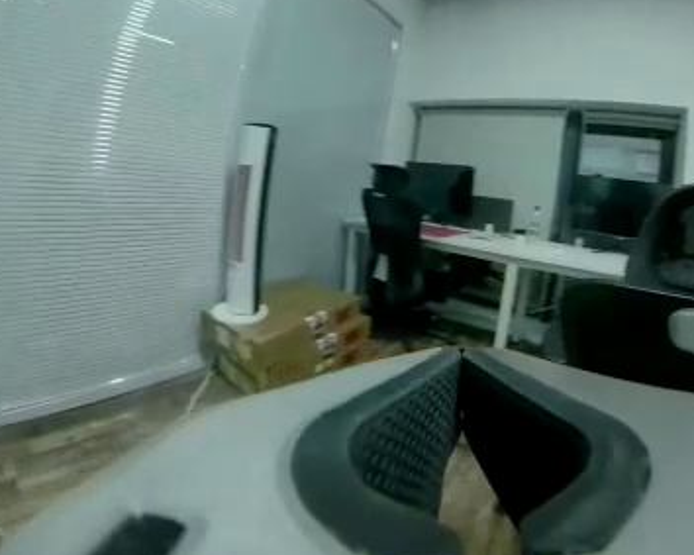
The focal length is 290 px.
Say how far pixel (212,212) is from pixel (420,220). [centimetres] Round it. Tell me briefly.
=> About 104 centimetres apart.
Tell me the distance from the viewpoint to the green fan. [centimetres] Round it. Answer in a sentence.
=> I can't find the green fan in this picture.
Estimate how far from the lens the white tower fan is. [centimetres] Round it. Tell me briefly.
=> 128 centimetres, roughly.
